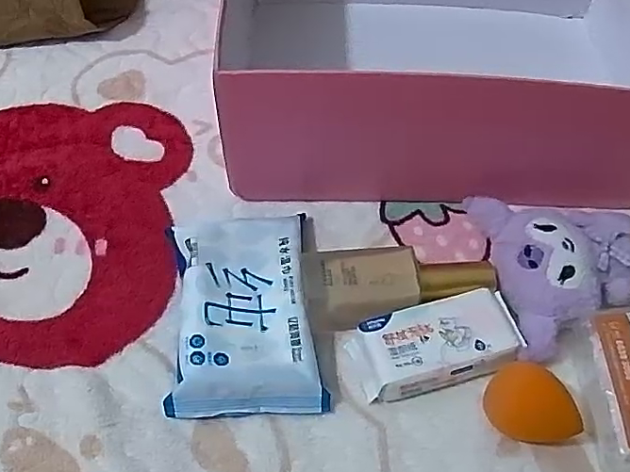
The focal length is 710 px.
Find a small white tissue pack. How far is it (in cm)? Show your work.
Pixel: (434, 347)
Endpoints: (425, 302), (450, 386)
Size in pixels = √((450 − 425)² + (386 − 302)²) = 88 px
Actual size ≈ 4.2 cm
Depth = focal length × actual size / size in pixels = 710 × 4.2 / 88 = 33.9 cm
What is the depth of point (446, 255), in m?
0.37
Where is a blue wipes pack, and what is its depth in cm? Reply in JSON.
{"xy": [242, 320], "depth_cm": 33.4}
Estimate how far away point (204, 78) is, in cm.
43.9
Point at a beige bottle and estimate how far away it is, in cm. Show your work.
Pixel: (382, 281)
Endpoints: (306, 293), (496, 276)
Size in pixels = √((496 − 306)² + (293 − 276)²) = 191 px
Actual size ≈ 9.8 cm
Depth = focal length × actual size / size in pixels = 710 × 9.8 / 191 = 36.4 cm
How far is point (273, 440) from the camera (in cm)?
31.9
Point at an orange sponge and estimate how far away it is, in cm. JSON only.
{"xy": [533, 405], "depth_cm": 31.8}
